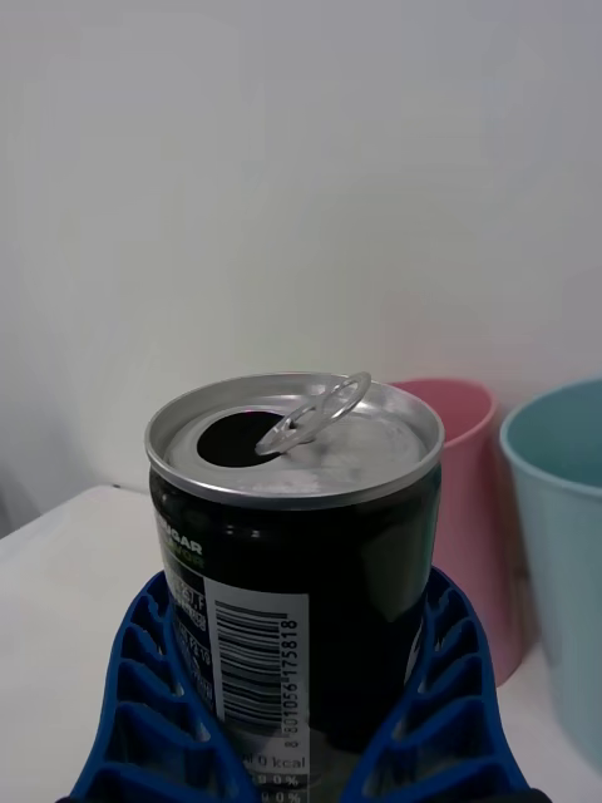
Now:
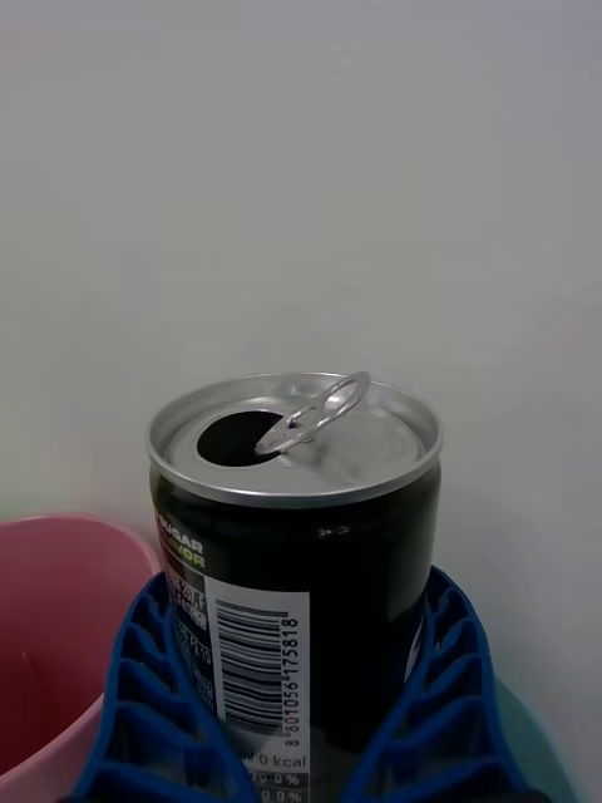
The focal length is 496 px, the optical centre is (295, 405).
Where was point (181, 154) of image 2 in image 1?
[477, 116]
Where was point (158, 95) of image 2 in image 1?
[461, 86]
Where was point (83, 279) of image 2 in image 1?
[407, 216]
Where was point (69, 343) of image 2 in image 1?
[395, 263]
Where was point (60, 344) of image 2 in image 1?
[389, 266]
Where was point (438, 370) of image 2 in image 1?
out of view
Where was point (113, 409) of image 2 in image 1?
[427, 302]
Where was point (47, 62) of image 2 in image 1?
[388, 91]
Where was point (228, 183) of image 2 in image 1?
[510, 123]
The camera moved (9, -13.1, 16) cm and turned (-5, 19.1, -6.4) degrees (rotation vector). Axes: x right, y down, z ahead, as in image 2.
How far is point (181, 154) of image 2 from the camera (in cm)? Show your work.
Same point in image 1: (477, 116)
Lens distortion: small
Corrected for the turn = (477, 116) rotated by (5, -19.1, 6.4) degrees = (341, 92)
Shift in x = 341 − 181 = 160 px
Pixels from centre = 341 − 295 = 46 px
Depth = (focal length × move right − pixels from centre × move ahead) / shift = (496 × 9 − 46 × 16) / 160 = (4464 − 736) / 160 = 3728 / 160 = 23.3 cm
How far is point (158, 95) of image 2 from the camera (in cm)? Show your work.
Same point in image 1: (461, 86)
Lens distortion: small
Corrected for the turn = (461, 86) rotated by (5, -19.1, 6.4) degrees = (331, 57)
Shift in x = 331 − 158 = 173 px
Pixels from centre = 331 − 295 = 36 px
Depth = (focal length × move right − pixels from centre × move ahead) / shift = (496 × 9 − 36 × 16) / 173 = (4464 − 576) / 173 = 3888 / 173 = 22.5 cm
